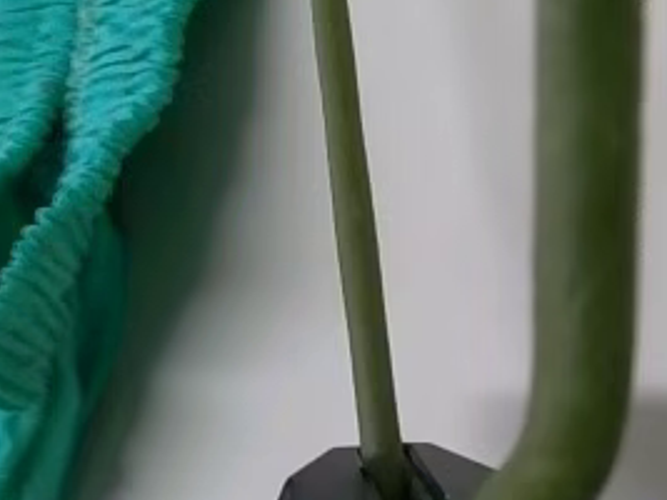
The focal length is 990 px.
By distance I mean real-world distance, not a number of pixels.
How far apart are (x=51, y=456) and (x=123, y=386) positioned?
0.017 metres

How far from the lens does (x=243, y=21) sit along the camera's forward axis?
0.472 feet

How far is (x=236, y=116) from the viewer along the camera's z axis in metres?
0.146

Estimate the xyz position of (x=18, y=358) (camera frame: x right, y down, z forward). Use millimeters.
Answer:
(-48, 17, 149)

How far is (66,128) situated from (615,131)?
113mm

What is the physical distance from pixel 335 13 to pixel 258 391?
67 millimetres

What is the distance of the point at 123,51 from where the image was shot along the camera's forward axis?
0.468 feet

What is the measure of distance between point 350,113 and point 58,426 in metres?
0.091

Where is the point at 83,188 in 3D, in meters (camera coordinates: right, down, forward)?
(-0.036, -0.009, 0.142)

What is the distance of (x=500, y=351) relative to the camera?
0.119 m

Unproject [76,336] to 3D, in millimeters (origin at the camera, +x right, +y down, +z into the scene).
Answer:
(-42, 14, 158)

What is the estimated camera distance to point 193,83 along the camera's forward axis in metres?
0.151

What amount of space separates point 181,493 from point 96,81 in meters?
0.067

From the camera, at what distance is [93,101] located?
0.145m

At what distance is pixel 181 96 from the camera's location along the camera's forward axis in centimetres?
15.3

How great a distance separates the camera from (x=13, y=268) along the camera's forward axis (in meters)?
0.143

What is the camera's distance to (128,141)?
14.2 centimetres
